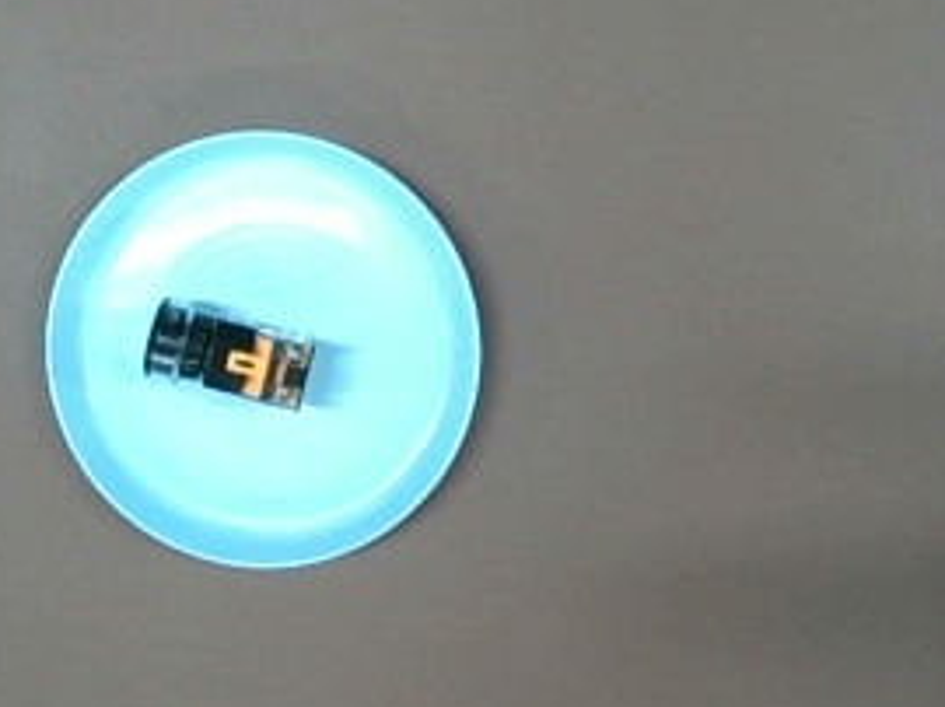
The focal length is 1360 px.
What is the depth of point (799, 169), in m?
0.578
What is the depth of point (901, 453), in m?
0.588
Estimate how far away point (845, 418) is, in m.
0.587
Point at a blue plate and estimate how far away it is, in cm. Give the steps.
Location: (260, 225)
Edges: (47, 351), (481, 351)
Span in the image = 481 - 47 = 434 px
True span ≈ 18.6 cm
Depth = focal length · true span / span in the image = 1360 · 18.6 / 434 = 58.3 cm
